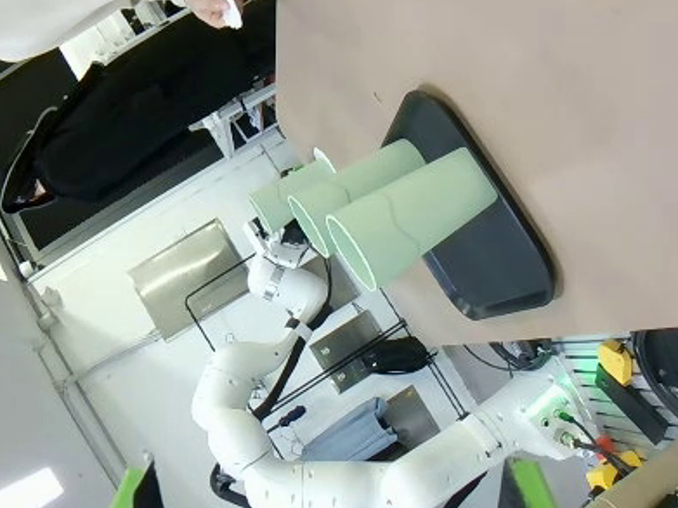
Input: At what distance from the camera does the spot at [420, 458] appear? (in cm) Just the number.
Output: 104.1
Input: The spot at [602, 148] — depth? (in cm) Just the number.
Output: 42.9
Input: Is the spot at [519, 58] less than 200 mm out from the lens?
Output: no
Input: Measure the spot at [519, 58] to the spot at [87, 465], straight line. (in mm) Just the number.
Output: 3844
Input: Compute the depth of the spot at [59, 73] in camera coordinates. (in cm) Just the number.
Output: 413.3
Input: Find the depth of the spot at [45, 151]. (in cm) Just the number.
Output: 243.4
